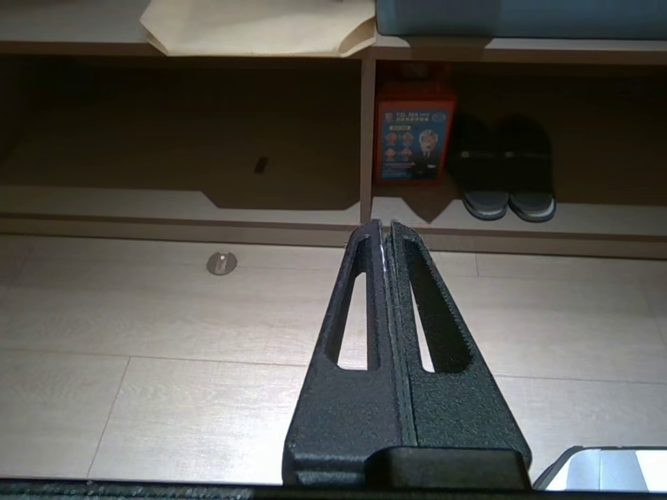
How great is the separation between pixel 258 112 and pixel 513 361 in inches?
29.89

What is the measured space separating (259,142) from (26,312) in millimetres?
562

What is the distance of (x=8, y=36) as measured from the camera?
0.611 m

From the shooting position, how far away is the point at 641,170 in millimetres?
903

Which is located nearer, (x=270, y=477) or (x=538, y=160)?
(x=270, y=477)

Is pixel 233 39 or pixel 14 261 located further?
pixel 14 261

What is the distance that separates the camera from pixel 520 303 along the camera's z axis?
0.823m

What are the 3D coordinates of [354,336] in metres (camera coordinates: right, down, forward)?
(0.037, 0.152, 0.798)

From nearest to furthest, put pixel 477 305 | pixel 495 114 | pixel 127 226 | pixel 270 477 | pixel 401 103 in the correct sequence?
pixel 270 477, pixel 401 103, pixel 477 305, pixel 127 226, pixel 495 114

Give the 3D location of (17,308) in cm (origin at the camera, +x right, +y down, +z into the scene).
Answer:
(-59.6, 11.1, 85.9)

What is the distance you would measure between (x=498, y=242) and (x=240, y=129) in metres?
0.605

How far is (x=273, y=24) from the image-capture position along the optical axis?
56.7cm

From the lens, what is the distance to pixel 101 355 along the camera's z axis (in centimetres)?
79.9

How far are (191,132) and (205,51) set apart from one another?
19.69 inches

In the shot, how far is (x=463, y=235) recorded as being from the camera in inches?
33.50

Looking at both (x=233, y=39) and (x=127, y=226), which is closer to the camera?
(x=233, y=39)

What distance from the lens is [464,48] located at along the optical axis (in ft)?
1.844

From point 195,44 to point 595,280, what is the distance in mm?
786

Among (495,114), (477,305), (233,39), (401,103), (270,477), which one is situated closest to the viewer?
(233,39)

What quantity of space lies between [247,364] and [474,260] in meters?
0.467

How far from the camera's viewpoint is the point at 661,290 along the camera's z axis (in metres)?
0.825

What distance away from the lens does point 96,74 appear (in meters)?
1.168

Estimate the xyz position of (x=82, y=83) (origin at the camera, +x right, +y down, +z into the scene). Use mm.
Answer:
(-628, -417, 1146)
